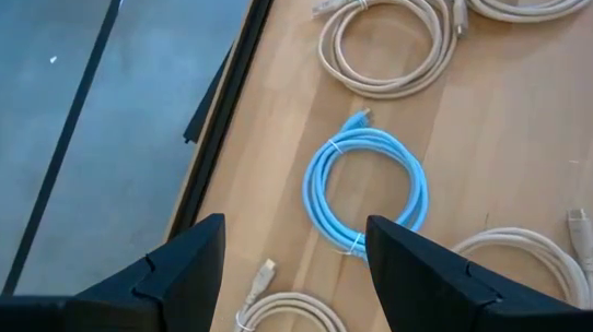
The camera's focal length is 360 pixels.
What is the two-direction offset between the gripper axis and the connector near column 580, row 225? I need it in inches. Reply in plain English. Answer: It's 11.5 inches right and 4.3 inches down.
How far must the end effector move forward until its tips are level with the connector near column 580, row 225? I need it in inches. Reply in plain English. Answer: About 7.8 inches along the axis.
